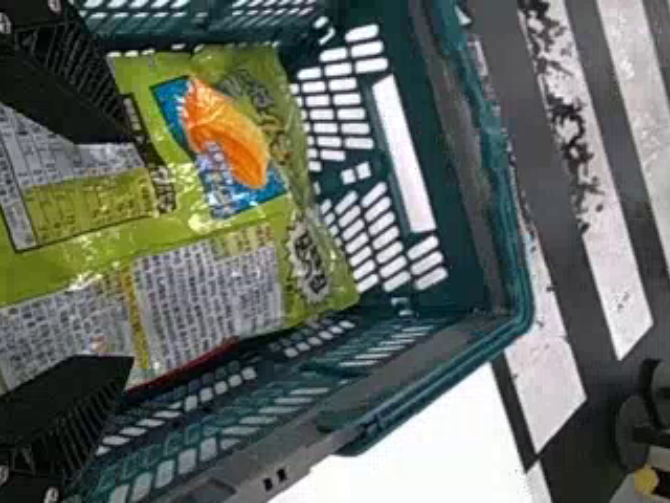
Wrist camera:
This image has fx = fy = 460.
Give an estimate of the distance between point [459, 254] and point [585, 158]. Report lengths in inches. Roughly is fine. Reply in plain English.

A straight line from point [459, 254] to point [585, 158] would be 88 in long.

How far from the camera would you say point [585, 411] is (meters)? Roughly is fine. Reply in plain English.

Point [585, 411] has a depth from the camera of 1.99 m.

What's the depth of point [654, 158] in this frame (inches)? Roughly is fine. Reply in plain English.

In camera coordinates, point [654, 158] has a depth of 103 in.

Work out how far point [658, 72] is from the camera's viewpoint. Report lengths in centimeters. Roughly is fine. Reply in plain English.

The range from the camera to point [658, 72] is 275 cm.

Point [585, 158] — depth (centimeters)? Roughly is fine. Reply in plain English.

Measured from the camera, point [585, 158] is 217 cm away.

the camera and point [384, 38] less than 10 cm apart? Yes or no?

No

